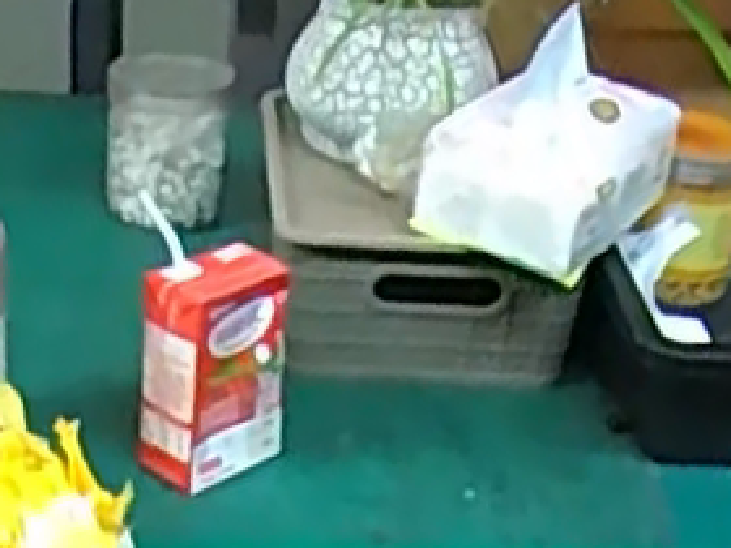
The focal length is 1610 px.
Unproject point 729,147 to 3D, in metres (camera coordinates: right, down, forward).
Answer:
(0.218, -0.077, 0.982)

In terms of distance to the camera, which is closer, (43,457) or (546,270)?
(43,457)

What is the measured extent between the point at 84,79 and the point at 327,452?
23.61 inches

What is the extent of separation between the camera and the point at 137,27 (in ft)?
4.265

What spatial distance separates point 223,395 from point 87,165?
376mm

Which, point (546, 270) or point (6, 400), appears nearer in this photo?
point (6, 400)

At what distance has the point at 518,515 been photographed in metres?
0.801

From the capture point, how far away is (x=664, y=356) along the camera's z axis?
2.706ft

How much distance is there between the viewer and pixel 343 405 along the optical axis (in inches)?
34.73

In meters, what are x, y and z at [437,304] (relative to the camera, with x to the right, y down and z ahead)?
(0.039, 0.016, 0.888)

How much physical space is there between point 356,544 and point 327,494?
3.9cm

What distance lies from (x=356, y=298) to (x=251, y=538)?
0.173 m

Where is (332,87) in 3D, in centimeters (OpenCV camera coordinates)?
(-1.9, -10.9, 93.3)

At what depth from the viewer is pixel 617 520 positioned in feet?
2.626

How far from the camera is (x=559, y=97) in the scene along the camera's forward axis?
0.855m

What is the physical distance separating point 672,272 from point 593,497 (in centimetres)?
21.2

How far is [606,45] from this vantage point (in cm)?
100.2

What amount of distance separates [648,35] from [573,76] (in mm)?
132

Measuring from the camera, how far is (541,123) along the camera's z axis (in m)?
0.845

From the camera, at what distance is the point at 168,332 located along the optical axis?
2.500 feet
